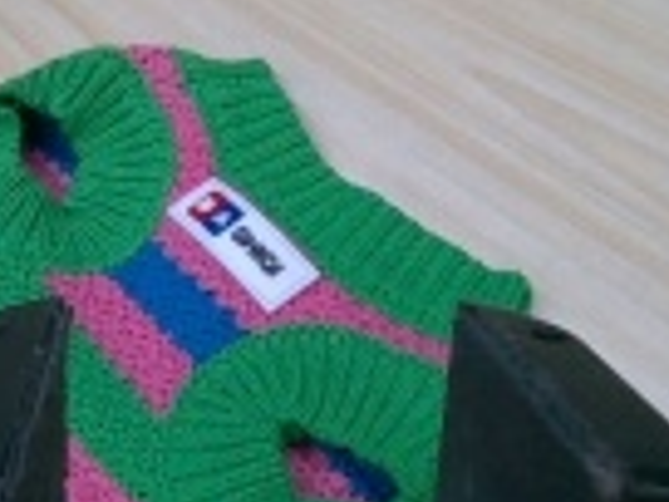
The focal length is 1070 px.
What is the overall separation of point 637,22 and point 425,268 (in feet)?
0.30

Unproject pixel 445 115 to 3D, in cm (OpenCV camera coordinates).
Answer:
(2.5, -3.2, 26.3)

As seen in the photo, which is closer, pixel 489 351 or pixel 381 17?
pixel 489 351

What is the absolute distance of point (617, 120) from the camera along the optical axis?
25.8 cm

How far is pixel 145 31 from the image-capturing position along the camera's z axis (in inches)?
11.29

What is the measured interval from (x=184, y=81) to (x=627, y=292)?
4.39 inches

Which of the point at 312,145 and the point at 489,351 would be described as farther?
the point at 312,145

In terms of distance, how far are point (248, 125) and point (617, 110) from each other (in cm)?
8.4

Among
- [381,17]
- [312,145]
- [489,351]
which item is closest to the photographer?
[489,351]

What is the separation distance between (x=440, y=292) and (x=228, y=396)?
0.05 m

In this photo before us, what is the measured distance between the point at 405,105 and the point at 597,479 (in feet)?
0.65

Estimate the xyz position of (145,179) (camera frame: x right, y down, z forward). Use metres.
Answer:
(-0.045, -0.017, 0.247)

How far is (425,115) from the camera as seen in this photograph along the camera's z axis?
0.26 metres

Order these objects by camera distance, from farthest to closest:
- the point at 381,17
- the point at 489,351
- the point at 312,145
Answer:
the point at 381,17 > the point at 312,145 > the point at 489,351

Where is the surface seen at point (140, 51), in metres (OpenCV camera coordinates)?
(-0.049, -0.049, 0.263)

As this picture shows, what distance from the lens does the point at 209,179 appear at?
9.68 inches

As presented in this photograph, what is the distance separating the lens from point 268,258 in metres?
0.23

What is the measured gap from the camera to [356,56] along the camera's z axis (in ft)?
0.91

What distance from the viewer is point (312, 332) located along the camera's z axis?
221 mm

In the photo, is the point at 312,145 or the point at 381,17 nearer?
the point at 312,145

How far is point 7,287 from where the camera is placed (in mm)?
226

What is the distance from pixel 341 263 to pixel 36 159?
84 millimetres

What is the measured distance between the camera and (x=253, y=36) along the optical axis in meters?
0.28
